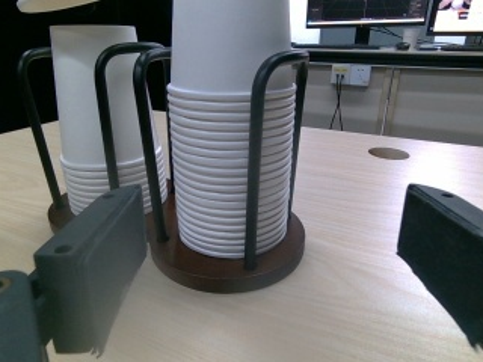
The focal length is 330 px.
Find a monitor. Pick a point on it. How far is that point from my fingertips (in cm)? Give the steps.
Where the fingertips would meet: pixel (270, 199), depth: about 11.2 cm
Monitor: pixel (376, 17), depth: about 172.3 cm
Ahead = object depth - fingertip depth = 172.3 - 11.2 = 161.1 cm
Right of the fingertips: about 69.2 cm
Down from the fingertips: about -86.9 cm
Straight-line distance = sqrt(ahead^2 + right^2 + down^2) = sqrt(161.1^2 + 69.2^2 + (-86.9)^2) = 195.7 cm
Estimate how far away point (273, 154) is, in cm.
18.2
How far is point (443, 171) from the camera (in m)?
0.361
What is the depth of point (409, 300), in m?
0.183
